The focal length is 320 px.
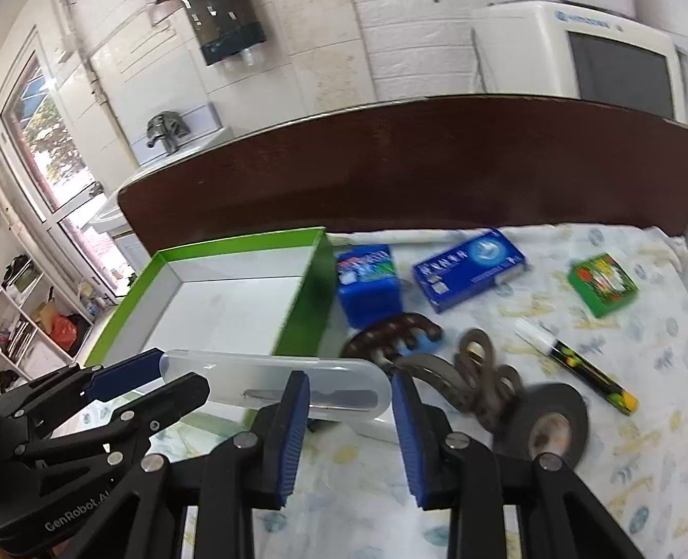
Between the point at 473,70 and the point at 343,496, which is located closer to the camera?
the point at 343,496

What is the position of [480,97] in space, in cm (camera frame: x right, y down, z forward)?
(12.2, -16.9, 23.4)

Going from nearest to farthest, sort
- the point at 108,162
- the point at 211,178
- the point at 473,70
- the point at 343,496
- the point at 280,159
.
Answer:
the point at 343,496 < the point at 280,159 < the point at 211,178 < the point at 473,70 < the point at 108,162

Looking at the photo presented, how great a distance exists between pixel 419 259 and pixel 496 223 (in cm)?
9.8

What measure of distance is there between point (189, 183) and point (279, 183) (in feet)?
0.447

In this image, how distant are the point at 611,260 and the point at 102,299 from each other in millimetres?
2612

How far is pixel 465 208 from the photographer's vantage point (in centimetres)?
31.9

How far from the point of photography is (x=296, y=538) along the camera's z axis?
0.171m

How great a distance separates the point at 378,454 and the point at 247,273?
0.911ft

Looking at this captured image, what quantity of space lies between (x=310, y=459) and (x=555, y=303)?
0.862 ft

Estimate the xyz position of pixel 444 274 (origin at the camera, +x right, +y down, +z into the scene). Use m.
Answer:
(0.097, -0.005, 0.295)

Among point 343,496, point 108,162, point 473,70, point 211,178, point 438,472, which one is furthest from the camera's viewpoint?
point 108,162

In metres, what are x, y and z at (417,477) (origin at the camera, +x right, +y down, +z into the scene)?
(0.018, 0.048, 0.065)

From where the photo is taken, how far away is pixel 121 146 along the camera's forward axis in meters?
0.891

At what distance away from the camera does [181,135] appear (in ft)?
2.711

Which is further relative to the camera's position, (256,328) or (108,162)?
(108,162)

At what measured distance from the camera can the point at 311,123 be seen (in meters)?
0.293

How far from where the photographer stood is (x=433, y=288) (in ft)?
0.949

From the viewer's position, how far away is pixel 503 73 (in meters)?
0.385

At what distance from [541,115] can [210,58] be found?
774 millimetres

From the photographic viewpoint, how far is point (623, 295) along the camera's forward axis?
21.4 centimetres

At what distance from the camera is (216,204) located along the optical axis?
0.394 m

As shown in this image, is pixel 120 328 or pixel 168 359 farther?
pixel 120 328
